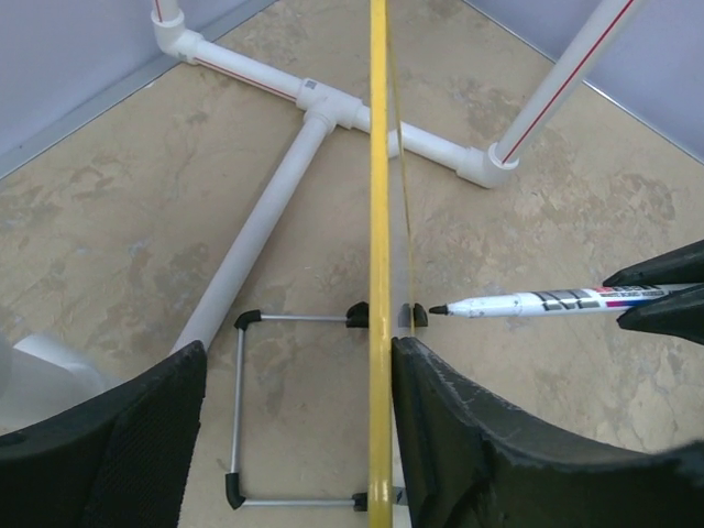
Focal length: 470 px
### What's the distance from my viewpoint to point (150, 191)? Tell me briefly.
The depth is 447 mm.

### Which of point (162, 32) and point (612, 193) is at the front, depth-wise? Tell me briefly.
It's point (162, 32).

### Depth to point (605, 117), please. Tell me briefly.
Roughly 612 mm from the viewpoint.

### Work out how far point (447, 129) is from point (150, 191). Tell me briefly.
Close to 333 mm.

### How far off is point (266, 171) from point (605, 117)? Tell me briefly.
Around 439 mm.

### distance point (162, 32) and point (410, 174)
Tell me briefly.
Straight line: 301 mm.

